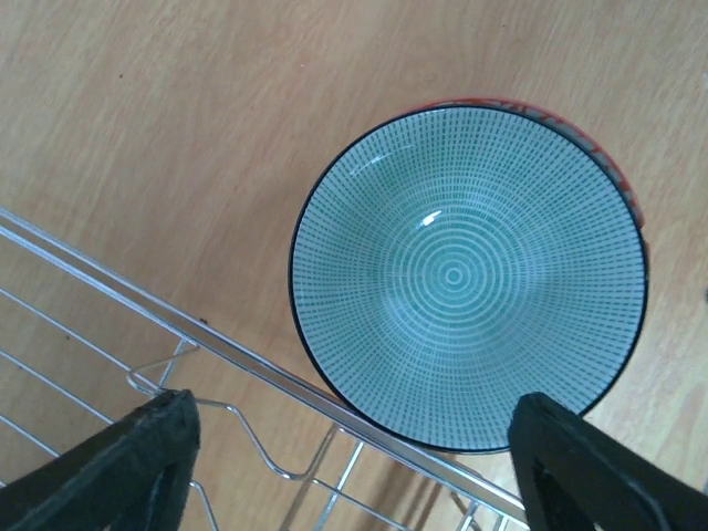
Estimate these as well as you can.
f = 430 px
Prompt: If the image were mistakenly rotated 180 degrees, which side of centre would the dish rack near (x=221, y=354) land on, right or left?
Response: Right

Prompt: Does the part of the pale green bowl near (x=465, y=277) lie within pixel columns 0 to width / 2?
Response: No

